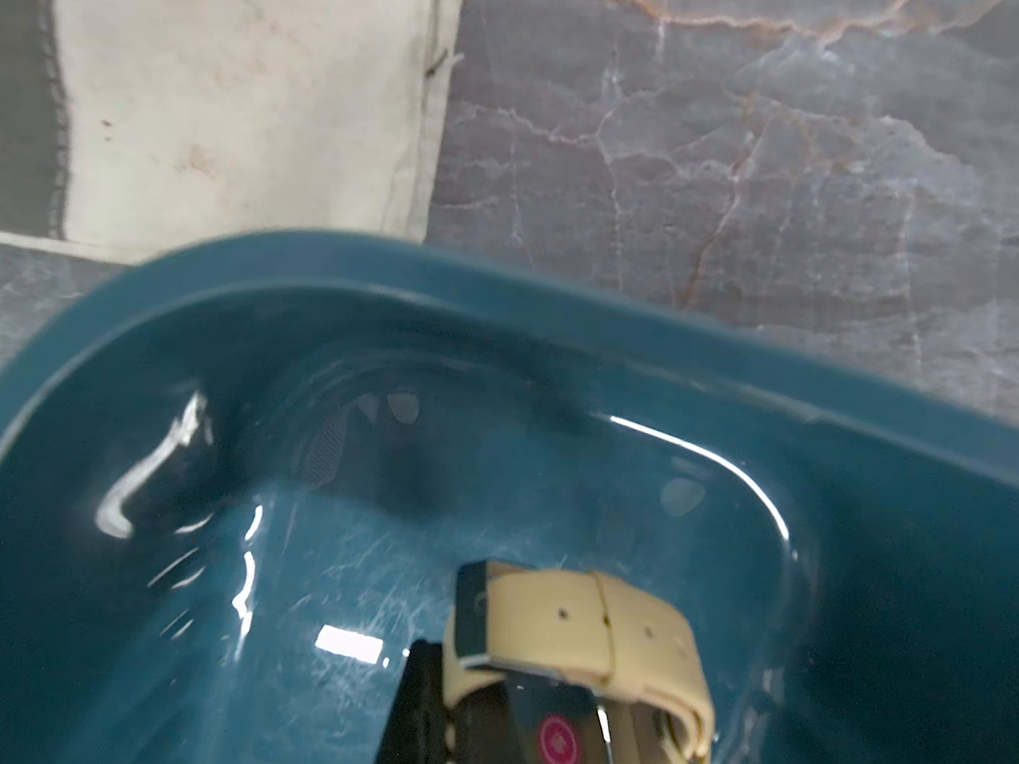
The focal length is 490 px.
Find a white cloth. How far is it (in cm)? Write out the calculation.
Location: (257, 91)
Endpoints: (67, 112), (443, 112)
Span in the image = 443 - 67 = 376 px
True span ~ 8.5 cm
Distance from the camera = focal length * true span / span in the image = 490 * 8.5 / 376 = 11.1 cm
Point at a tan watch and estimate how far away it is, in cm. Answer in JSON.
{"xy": [571, 627], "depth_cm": 7.9}
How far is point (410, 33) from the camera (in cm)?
10.4
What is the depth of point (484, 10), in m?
0.106
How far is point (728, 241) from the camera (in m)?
0.111
